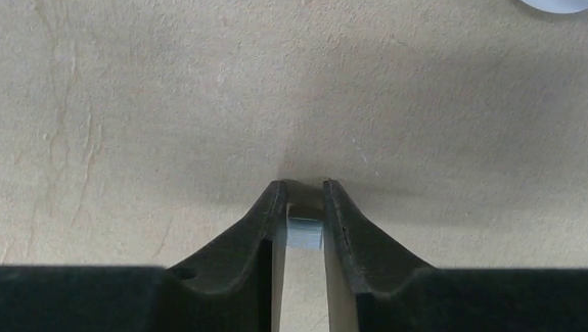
Q1. What's the depth of the small grey block at (305, 230) in this frame? [centimetres] Roughly is fine.
A1. 16

Q2. What's the depth of the surface at (56, 192) in this frame? [centimetres] Roughly is fine.
A2. 16

Q3. What's the depth of the surface at (460, 173) in this frame? [centimetres] Roughly is fine.
A3. 15

Q4. What's the depth of the surface at (302, 112) in this frame? [centimetres] Roughly is fine.
A4. 14

Q5. What's the depth of the surface at (291, 99) in this frame? [centimetres] Roughly is fine.
A5. 14

Q6. What's the depth of the surface at (584, 171) in this frame? [centimetres] Roughly is fine.
A6. 14

